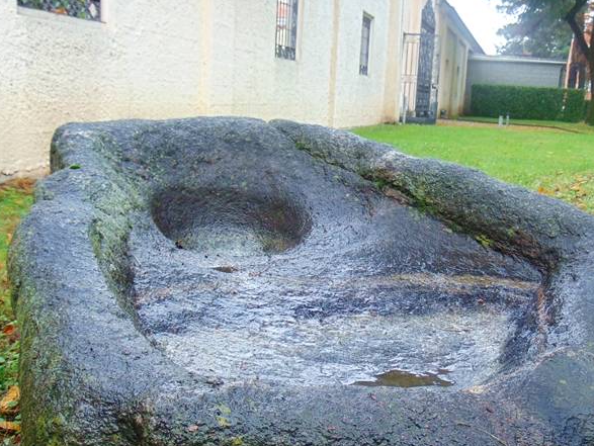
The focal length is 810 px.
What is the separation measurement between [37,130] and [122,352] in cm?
544

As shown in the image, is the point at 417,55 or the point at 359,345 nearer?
the point at 359,345

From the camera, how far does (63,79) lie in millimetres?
6827

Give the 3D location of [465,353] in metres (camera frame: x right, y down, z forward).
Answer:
(0.48, 0.37, 2.24)

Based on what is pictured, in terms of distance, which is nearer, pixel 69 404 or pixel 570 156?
pixel 69 404

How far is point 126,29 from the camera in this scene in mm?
7554

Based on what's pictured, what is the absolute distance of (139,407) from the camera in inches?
58.0

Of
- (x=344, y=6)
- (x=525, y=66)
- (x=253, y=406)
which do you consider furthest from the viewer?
(x=525, y=66)

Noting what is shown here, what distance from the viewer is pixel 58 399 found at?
153cm

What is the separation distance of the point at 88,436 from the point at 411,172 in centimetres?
188

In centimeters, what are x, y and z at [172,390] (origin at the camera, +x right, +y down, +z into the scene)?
(-23, 31, 149)

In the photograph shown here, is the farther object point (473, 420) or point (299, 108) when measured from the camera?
point (299, 108)

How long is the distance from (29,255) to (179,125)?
144cm

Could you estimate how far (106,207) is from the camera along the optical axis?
269 centimetres

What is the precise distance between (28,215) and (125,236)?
435 mm

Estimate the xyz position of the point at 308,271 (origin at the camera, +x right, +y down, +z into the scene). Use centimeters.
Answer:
(4, 17, 287)

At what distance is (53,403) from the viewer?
1530 millimetres

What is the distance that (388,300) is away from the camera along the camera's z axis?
2.67 metres

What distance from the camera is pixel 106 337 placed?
1.66 meters

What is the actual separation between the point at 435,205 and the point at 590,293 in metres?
0.96

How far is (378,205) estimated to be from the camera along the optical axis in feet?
10.3

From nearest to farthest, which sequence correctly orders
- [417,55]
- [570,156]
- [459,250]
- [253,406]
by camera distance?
[253,406]
[459,250]
[570,156]
[417,55]

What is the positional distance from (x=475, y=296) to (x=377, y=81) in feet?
49.3
